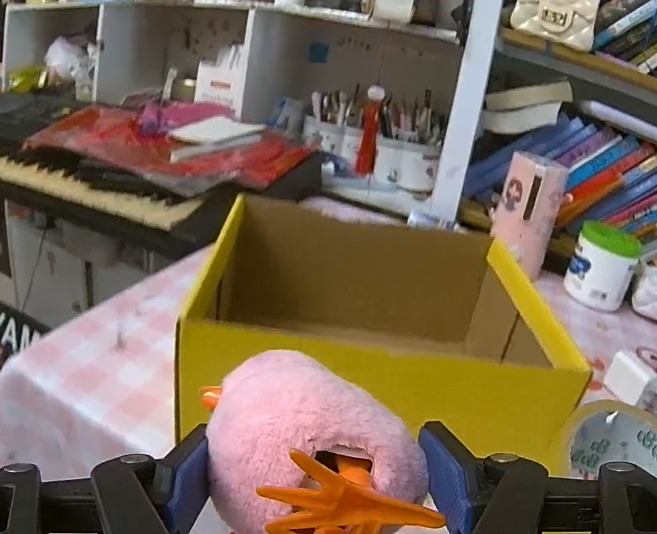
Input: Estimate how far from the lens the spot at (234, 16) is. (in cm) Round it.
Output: The camera is separated from the spot at (234, 16) by 118cm.
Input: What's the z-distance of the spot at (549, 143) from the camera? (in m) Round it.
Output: In this image, the depth of the spot at (549, 143) is roughly 0.81m.
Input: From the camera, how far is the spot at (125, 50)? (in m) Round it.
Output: The camera sees the spot at (125, 50) at a depth of 1.13m.
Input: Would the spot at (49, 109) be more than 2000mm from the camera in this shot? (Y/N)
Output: N
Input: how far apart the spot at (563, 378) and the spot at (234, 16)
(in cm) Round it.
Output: The real-world distance between the spot at (563, 378) and the spot at (234, 16) is approximately 117cm.
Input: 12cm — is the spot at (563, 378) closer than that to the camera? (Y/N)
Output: N
